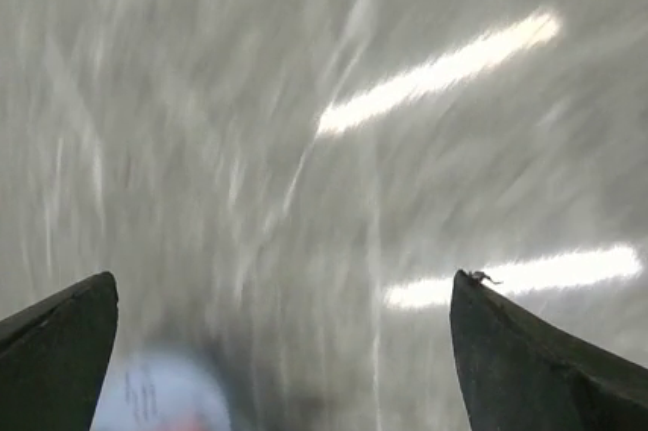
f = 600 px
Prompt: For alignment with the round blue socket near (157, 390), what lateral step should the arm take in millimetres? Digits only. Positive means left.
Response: +95

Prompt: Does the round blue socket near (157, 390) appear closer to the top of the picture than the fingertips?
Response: no

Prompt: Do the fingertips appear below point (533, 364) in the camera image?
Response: no

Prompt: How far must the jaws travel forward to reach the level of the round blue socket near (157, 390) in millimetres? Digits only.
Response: 87

